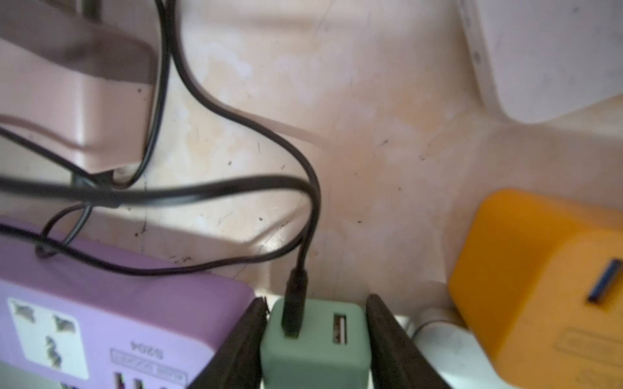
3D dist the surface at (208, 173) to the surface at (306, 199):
4.5 cm
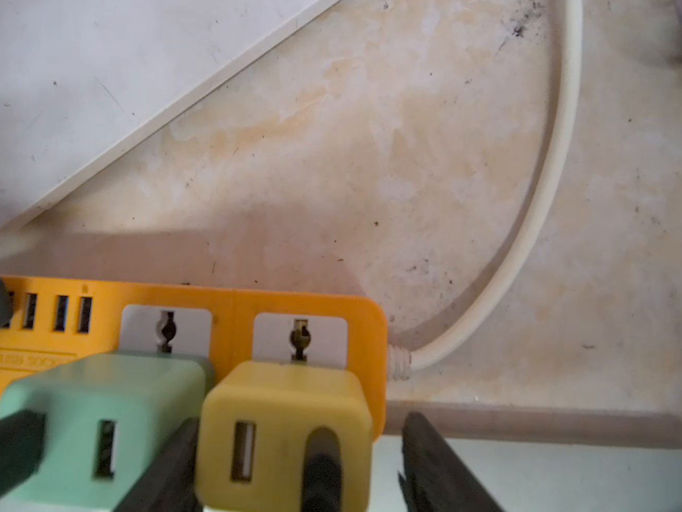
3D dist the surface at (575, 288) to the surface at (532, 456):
7.0 cm
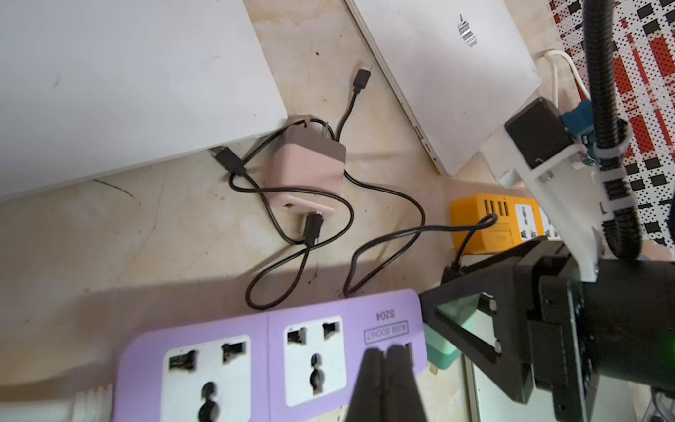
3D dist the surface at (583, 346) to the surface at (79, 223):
23.8 cm
